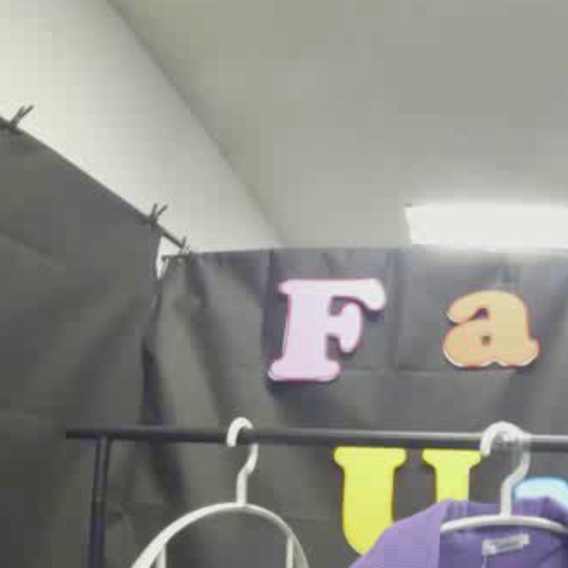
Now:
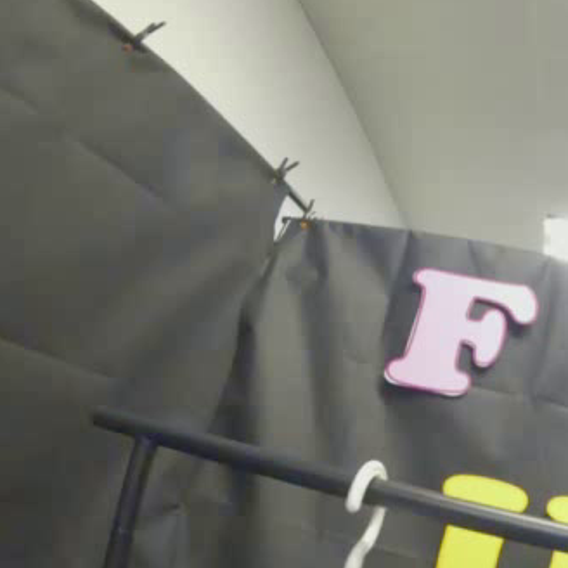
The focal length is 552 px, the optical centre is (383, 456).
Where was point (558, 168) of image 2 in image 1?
[402, 160]
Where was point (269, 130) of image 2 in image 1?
[139, 182]
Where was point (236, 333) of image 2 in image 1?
[141, 362]
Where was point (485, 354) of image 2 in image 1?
[348, 341]
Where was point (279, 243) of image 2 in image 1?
[163, 279]
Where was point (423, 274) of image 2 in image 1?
[287, 284]
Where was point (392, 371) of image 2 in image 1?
[274, 370]
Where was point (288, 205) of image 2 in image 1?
[164, 245]
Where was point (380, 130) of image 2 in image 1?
[234, 152]
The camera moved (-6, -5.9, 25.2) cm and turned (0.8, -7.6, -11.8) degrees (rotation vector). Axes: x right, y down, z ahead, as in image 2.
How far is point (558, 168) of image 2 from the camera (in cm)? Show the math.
Same point in image 1: (402, 160)
Lens distortion: too large to triangulate
Depth by eye: about 228.2 cm
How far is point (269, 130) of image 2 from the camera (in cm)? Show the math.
Same point in image 1: (139, 182)
Lens distortion: too large to triangulate
Depth by eye: about 152.7 cm
